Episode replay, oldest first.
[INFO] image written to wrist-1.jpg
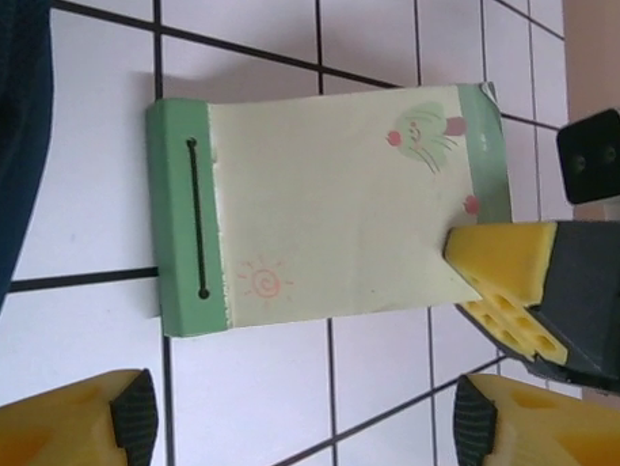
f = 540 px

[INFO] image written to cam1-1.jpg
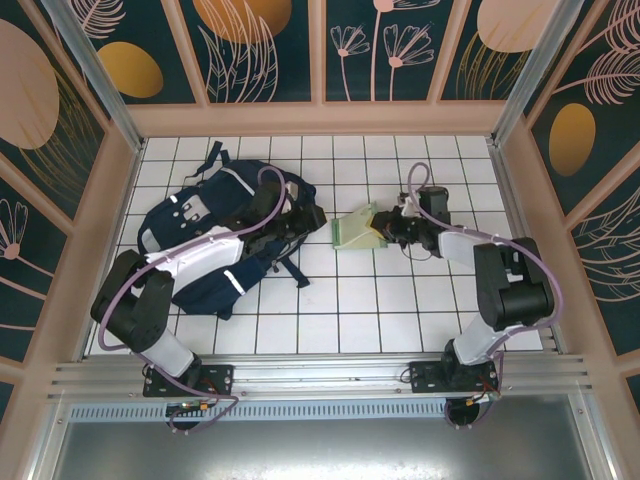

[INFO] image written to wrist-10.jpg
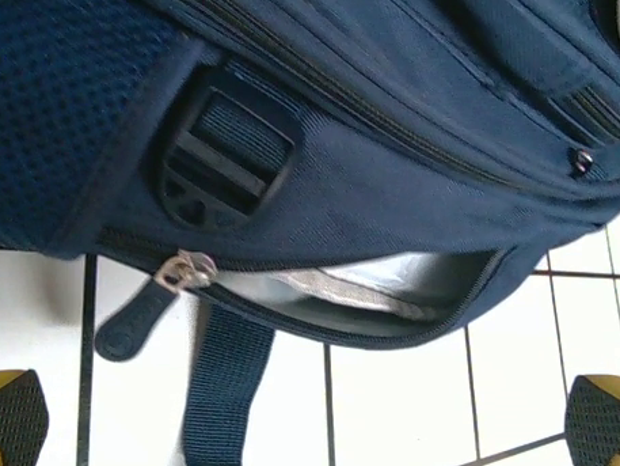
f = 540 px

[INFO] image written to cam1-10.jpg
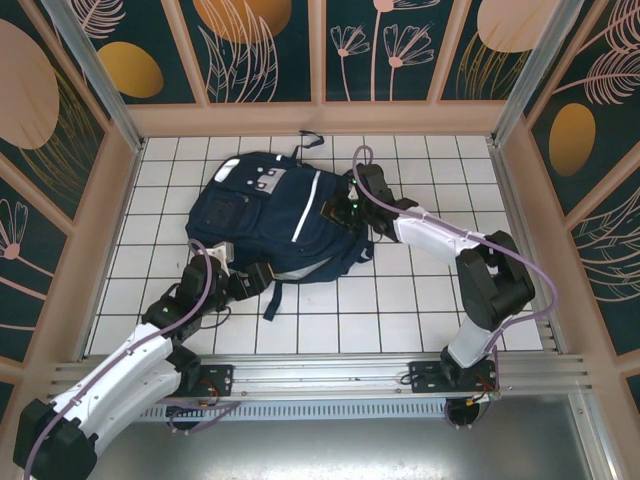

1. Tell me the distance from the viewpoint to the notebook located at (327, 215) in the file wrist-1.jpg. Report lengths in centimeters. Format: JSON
{"result_cm": 21.9}
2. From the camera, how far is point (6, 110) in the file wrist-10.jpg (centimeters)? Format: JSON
{"result_cm": 7.9}
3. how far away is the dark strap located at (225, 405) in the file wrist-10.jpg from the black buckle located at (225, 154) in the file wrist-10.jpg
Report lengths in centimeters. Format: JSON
{"result_cm": 12.4}
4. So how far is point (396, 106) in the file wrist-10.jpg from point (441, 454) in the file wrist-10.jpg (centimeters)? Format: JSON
{"result_cm": 21.2}
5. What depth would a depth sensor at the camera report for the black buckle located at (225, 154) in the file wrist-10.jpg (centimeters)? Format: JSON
{"result_cm": 9.8}
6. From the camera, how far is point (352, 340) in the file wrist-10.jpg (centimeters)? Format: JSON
{"result_cm": 17.3}
